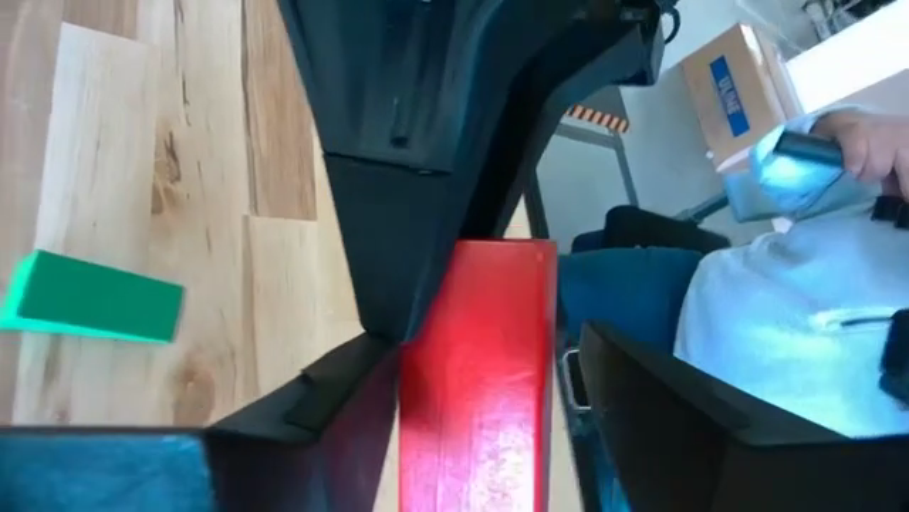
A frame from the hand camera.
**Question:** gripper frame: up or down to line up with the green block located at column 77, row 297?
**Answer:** down

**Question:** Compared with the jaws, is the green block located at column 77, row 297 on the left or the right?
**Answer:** left

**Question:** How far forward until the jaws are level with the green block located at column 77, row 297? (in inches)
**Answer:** 3.3 inches

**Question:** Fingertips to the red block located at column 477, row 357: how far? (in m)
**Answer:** 0.016 metres

